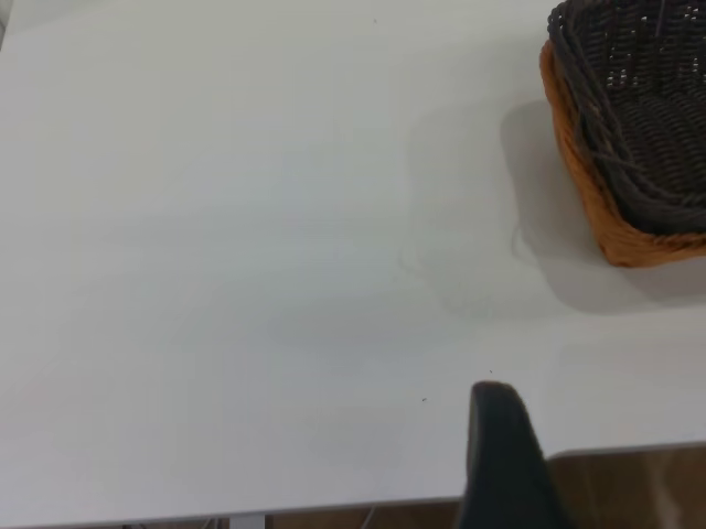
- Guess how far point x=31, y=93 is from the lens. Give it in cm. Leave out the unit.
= 61.4
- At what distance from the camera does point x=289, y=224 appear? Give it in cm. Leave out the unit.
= 55.6
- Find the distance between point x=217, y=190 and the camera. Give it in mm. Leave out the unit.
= 570
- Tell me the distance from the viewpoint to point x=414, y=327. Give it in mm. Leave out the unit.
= 509
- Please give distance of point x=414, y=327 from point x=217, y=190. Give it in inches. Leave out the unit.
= 8.1
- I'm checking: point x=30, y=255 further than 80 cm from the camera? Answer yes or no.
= no
